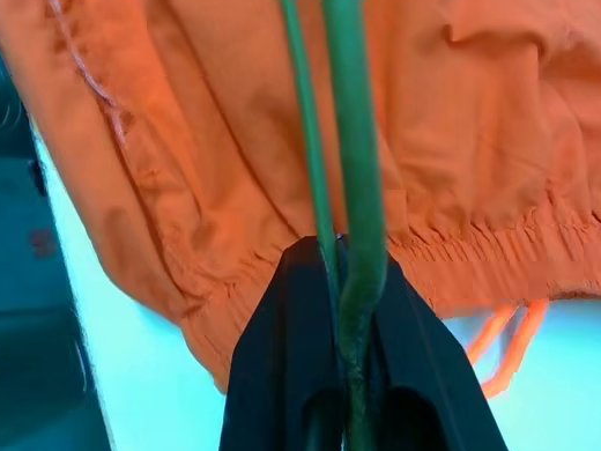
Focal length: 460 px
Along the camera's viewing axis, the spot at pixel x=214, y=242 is 10.7cm out.
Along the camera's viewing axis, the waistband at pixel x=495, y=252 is 11.1cm out.
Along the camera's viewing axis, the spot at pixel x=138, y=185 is 10.7cm out.
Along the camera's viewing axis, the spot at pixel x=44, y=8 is 10.9cm out.
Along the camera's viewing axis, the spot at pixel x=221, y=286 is 10.5cm out.
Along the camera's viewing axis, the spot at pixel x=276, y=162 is 10.6cm out.
